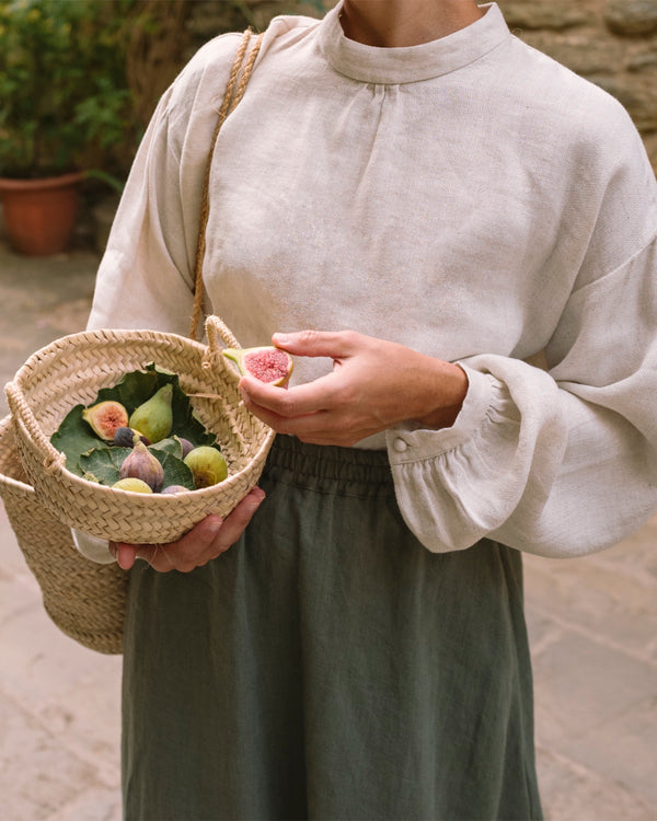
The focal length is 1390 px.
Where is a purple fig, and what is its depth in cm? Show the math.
Position in the image: (142, 466)
Endpoints: (130, 451), (161, 487)
Size in the image = sqrt((161 - 130)**2 + (487 - 451)**2) = 48 px
True size ~ 3.7 cm
Distance = focal length * true size / size in the image = 1390 * 3.7 / 48 = 107.1 cm
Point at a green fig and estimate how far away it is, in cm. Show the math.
Position in the image: (262, 363)
Endpoints: (221, 351), (291, 371)
Size in the image = sqrt((291 - 221)**2 + (371 - 351)**2) = 73 px
True size ~ 5.6 cm
Distance = focal length * true size / size in the image = 1390 * 5.6 / 73 = 106.6 cm
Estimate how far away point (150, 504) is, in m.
0.995
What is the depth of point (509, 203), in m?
1.048
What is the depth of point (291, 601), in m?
1.152
